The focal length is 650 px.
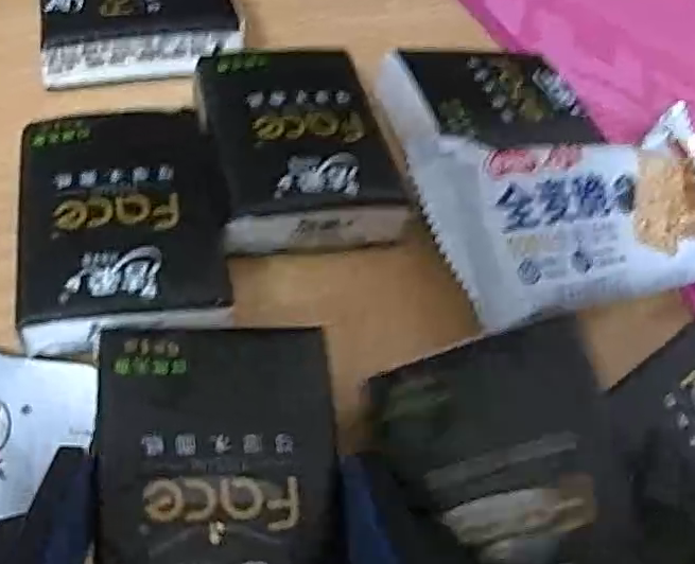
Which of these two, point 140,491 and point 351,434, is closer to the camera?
point 140,491

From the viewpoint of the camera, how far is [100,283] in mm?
127

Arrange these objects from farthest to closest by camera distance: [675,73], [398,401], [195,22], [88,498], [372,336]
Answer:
[675,73]
[195,22]
[372,336]
[398,401]
[88,498]

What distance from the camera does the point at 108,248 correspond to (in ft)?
0.43

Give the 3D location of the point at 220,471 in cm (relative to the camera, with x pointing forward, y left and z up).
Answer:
(11.3, 2.2, -3.5)

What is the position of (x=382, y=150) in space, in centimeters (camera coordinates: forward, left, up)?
(16.6, -1.0, 3.4)

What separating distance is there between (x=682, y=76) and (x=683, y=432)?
0.20 meters

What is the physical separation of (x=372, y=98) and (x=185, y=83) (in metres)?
0.06

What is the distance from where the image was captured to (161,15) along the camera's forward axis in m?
0.18

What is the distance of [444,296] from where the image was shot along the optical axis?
170 mm

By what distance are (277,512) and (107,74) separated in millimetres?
139

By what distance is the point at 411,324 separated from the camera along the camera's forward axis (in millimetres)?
163

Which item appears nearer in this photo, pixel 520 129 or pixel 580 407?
pixel 580 407

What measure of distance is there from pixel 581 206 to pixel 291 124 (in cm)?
7.9

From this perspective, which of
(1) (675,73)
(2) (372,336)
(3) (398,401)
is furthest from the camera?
(1) (675,73)

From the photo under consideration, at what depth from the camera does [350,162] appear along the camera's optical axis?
0.16m

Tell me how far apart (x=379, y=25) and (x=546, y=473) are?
173mm

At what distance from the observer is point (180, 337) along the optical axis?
4.93 inches

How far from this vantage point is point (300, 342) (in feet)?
0.43

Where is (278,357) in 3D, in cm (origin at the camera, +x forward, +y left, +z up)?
(12.8, 1.4, -1.5)

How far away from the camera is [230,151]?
6.08 inches

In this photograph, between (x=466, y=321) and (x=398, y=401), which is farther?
(x=466, y=321)

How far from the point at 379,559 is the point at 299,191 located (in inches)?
3.48
